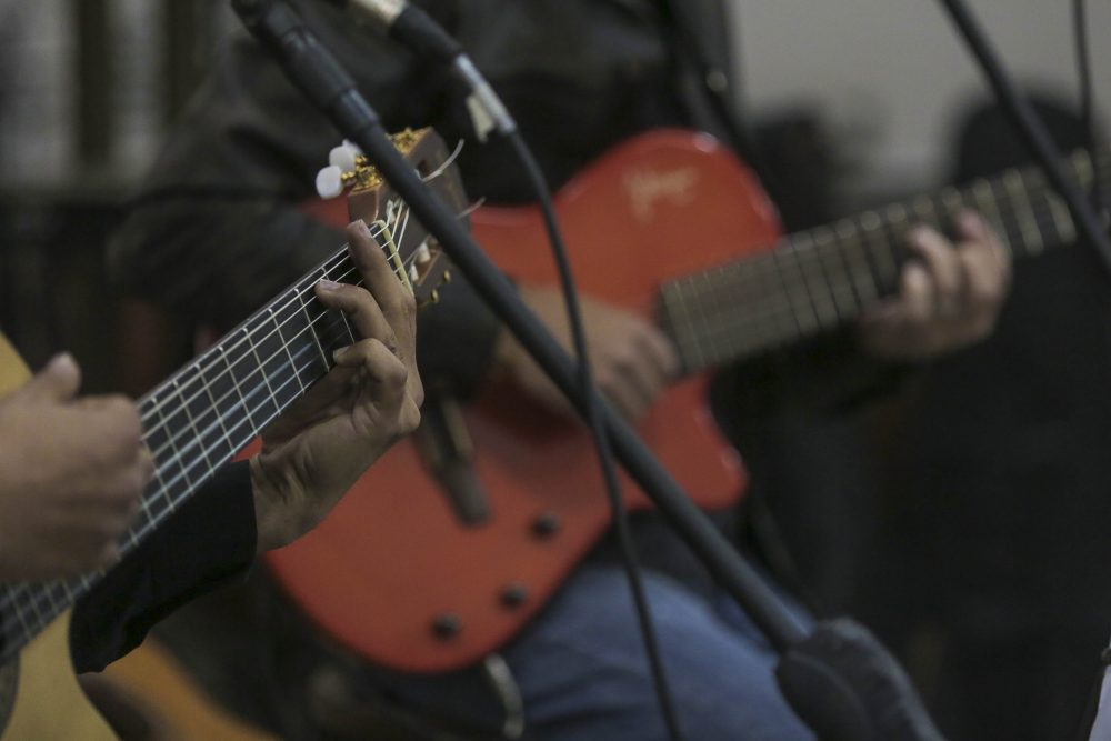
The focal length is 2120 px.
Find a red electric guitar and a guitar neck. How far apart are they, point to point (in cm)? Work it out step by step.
Red electric guitar: at (547, 463), depth ≈ 172.9 cm
Guitar neck: at (849, 268), depth ≈ 186.9 cm
Gap across the image ≈ 31.3 cm
Depth gap = 186.9 − 172.9 = 14.0 cm
Distance = √(gap across the image² + depth gap²) = √(31.3² + 14.0²) = 34.3 cm
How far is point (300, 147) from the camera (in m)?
1.619
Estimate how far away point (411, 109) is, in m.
1.640
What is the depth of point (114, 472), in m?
1.190
